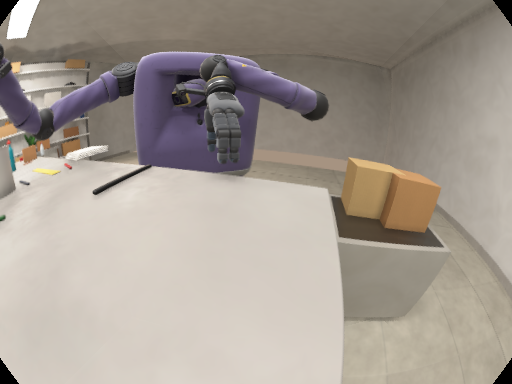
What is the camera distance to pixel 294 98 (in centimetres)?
39.8

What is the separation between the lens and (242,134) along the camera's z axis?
589 millimetres

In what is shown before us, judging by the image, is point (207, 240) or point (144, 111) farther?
point (144, 111)

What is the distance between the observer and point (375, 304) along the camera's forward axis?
67.7cm

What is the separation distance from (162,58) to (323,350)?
1.956 feet

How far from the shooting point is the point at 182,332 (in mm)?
68

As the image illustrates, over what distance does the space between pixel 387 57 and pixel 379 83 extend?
42.02 inches

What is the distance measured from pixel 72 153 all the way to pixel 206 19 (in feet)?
13.161

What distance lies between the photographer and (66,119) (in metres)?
0.285

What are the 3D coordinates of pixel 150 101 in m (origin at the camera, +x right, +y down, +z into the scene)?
(-0.286, -0.245, 0.399)

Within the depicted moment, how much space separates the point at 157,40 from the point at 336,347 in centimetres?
566.3

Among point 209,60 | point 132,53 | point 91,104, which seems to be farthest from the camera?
point 132,53

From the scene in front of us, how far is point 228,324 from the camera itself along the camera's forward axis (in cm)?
7.7

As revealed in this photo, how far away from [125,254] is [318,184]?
3.052 meters

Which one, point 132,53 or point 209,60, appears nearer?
point 209,60

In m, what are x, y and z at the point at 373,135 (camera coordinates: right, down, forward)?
(3.688, -1.773, 4.766)

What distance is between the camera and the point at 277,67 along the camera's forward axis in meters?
4.881

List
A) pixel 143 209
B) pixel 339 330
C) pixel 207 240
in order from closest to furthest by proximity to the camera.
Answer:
pixel 339 330 → pixel 207 240 → pixel 143 209

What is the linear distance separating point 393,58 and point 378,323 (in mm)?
5770

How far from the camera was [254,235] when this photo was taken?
0.154 m

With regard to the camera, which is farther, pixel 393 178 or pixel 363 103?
pixel 363 103

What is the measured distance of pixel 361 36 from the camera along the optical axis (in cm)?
256.7

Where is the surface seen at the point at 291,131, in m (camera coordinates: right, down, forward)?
(1.124, -1.916, 5.534)
